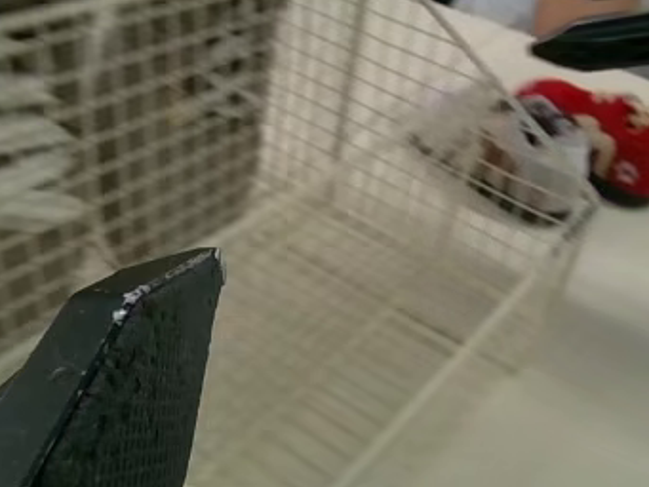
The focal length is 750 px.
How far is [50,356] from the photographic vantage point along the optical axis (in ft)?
0.234

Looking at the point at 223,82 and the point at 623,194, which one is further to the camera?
the point at 623,194

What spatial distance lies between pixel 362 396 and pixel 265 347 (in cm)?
5.4

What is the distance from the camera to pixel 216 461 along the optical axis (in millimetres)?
324

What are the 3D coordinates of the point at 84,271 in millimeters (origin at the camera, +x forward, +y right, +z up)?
(288, -87, -10)

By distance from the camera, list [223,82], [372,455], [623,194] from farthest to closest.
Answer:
[623,194]
[223,82]
[372,455]

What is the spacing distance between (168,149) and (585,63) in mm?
217

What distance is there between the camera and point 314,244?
43.8cm

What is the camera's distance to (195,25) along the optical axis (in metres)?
0.285

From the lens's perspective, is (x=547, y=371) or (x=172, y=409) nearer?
(x=172, y=409)

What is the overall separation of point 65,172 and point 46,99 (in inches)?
1.07

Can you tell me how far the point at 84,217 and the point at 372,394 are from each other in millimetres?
162

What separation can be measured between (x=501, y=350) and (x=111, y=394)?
34.4cm

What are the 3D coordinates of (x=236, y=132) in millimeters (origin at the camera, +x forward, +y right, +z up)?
(341, -38, 50)

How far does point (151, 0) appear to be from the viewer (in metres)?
0.256

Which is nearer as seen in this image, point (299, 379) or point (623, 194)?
point (299, 379)

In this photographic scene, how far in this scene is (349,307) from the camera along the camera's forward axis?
406 mm

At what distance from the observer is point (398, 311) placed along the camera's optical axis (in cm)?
40.9

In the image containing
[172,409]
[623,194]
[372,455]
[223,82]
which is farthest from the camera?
[623,194]

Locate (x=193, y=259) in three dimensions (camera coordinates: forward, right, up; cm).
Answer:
(9.4, -1.6, -0.2)

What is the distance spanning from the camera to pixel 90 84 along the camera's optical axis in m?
0.252

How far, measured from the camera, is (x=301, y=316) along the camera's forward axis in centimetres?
39.6

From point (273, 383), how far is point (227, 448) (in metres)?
0.041
